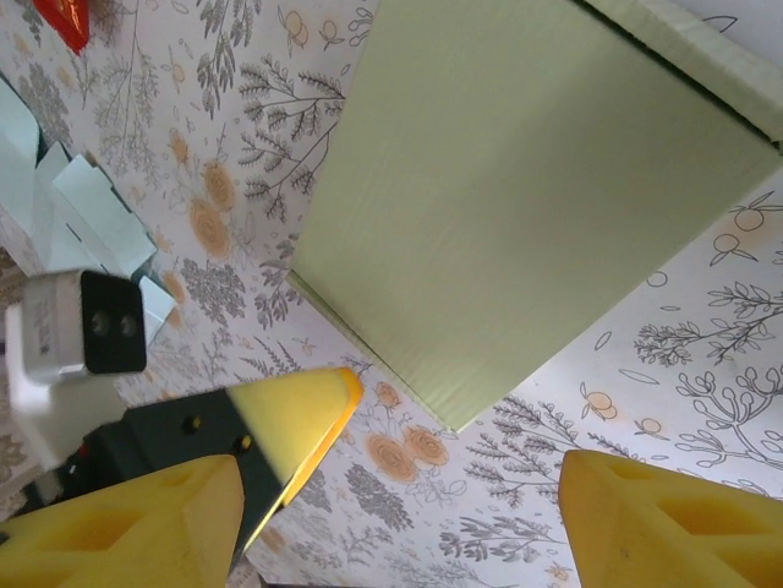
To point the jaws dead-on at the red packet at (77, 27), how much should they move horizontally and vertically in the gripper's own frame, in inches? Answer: left by 6.8, up by 3.7
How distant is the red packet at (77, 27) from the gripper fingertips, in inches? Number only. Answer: 11.9
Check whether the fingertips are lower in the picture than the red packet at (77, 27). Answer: yes
